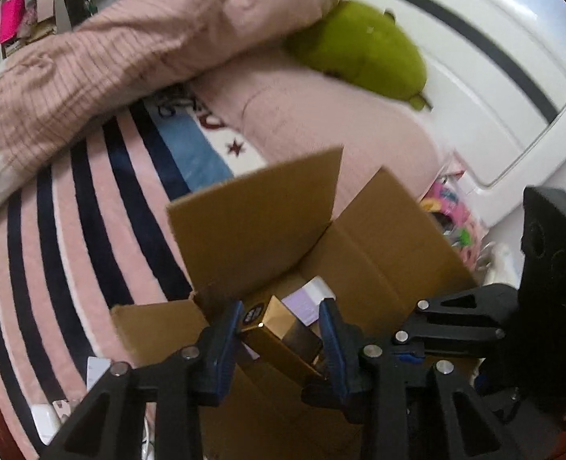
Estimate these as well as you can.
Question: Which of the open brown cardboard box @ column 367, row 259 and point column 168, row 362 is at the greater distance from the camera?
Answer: The open brown cardboard box @ column 367, row 259 is the more distant one.

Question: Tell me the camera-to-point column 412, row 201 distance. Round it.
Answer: Point column 412, row 201 sits about 0.16 m away.

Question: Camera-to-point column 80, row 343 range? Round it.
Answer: Point column 80, row 343 sits about 0.18 m away.

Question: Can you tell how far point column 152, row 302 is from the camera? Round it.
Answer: Somewhere near 0.23 m.

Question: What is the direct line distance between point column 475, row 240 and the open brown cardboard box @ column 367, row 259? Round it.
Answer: Estimated: 0.43 m.

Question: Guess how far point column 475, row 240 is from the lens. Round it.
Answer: Close to 0.44 m.

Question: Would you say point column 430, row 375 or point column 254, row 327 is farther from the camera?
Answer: Point column 254, row 327 is the more distant one.

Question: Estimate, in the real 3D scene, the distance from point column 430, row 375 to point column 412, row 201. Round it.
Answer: It's about 0.12 m.

